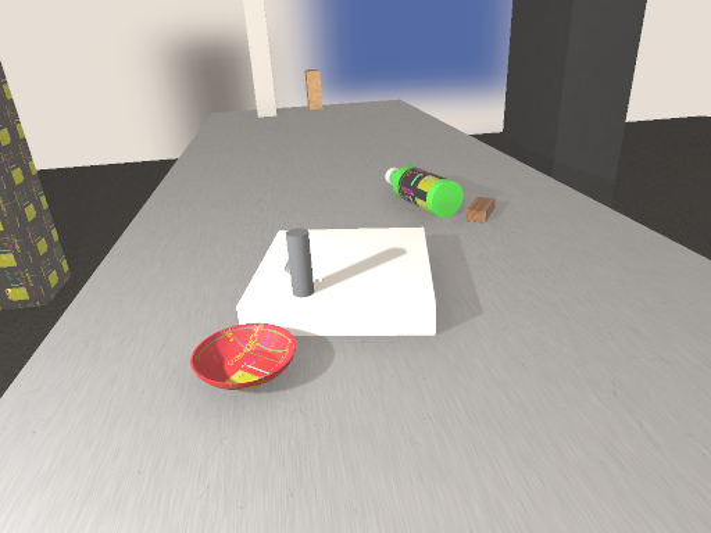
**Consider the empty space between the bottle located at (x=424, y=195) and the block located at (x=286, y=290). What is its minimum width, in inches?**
4.5

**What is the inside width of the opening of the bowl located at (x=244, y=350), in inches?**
3.4

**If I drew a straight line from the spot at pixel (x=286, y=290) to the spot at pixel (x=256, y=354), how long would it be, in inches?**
3.1

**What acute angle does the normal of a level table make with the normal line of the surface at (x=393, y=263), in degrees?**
0

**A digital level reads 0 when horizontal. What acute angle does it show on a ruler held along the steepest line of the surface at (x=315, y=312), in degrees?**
87

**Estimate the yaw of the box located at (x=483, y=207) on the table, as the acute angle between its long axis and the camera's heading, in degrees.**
27

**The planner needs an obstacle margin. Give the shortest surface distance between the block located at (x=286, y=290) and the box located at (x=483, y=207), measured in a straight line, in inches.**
5.1

